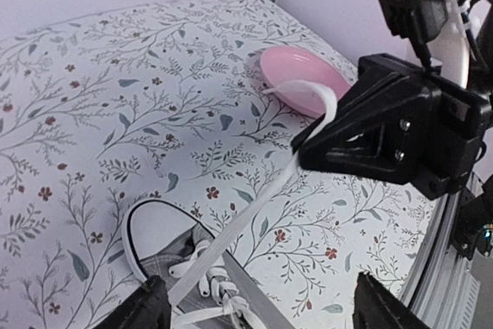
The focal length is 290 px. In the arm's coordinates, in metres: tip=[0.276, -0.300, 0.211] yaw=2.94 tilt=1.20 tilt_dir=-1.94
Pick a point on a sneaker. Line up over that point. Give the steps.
Sneaker: pixel (164, 239)
Spot straight below the gripper: (193, 323)
Offset right in the image: about -0.029 m
Offset up in the image: about 0.074 m
Image right, in the arm's axes = (cos(yaw), sin(yaw)) = (cos(2.94), sin(2.94)) = (-0.980, 0.200)
Image up, in the arm's axes = (-sin(yaw), cos(yaw)) = (-0.200, -0.980)
Move = offset right * image right + offset up * image up = -0.029 * (-0.980, 0.200) + 0.074 * (-0.200, -0.980) = (0.014, -0.078) m
Goal = tip + move = (0.276, -0.300) + (0.014, -0.078) = (0.290, -0.378) m
Length of the move = sqrt(0.014^2 + (-0.078)^2) = 0.079 m
Already lined up (within 0.02 m)? 0.079 >= 0.02, so no
